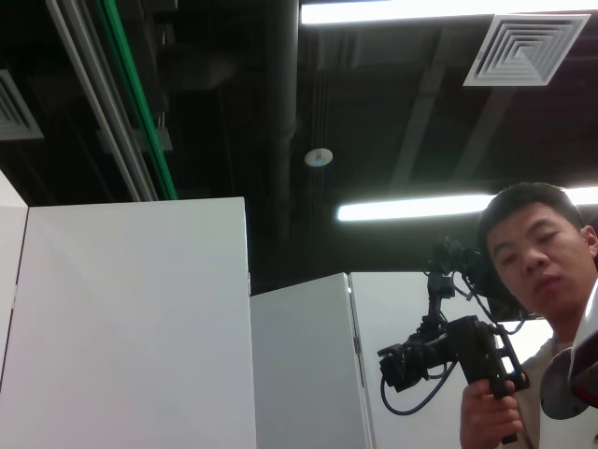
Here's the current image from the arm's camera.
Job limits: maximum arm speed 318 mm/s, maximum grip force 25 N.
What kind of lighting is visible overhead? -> Bright white linear ceiling lights.
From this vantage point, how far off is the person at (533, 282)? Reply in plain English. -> I'd estimate 93 cm.
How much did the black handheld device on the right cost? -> Can't tell from the photo.
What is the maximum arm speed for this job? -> The maximum arm speed is 318 mm/s.
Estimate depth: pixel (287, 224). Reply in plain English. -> It's 472 cm away.
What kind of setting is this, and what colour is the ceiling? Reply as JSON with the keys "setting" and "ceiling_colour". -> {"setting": "indoor room with partition panels", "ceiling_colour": "black"}
